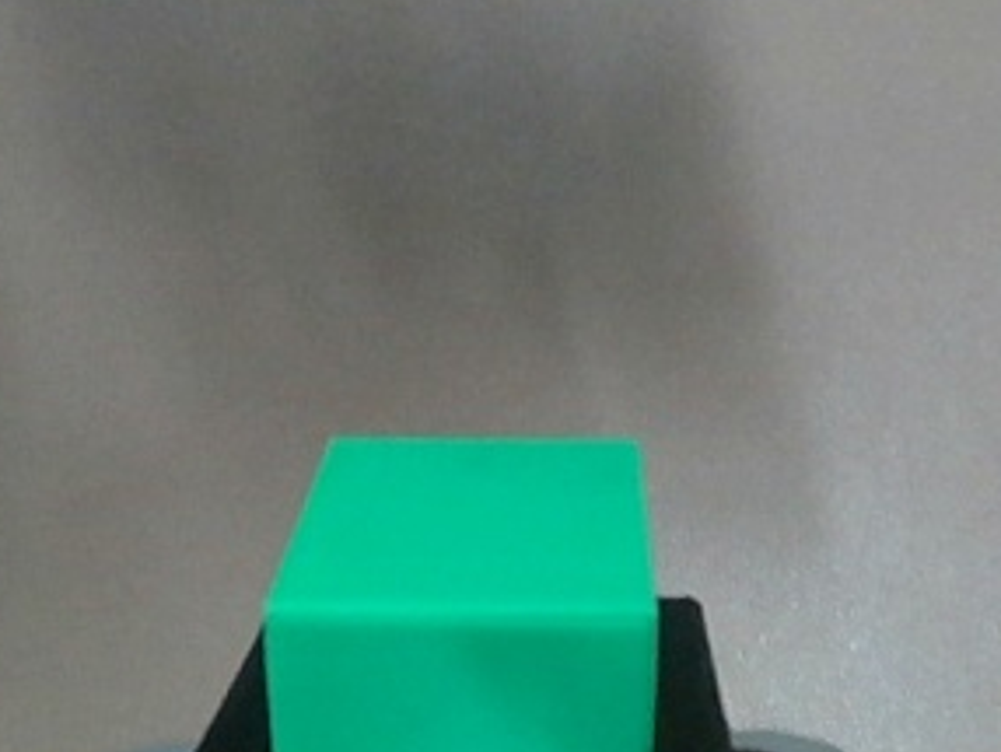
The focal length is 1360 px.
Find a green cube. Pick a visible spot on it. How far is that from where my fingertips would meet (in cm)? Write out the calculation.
Where the fingertips would meet: at (483, 673), depth ≈ 16.4 cm
Green cube: at (467, 585), depth ≈ 11.9 cm
Ahead = object depth − fingertip depth = 11.9 − 16.4 = -4.5 cm
Right of the fingertips ≈ 0.2 cm
Down from the fingertips ≈ -2.4 cm
Distance = √(ahead² + right² + down²) = √((-4.5)² + 0.2² + (-2.4)²) = 5.1 cm
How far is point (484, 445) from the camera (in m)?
0.152
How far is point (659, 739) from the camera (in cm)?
12.7
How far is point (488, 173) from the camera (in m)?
0.260
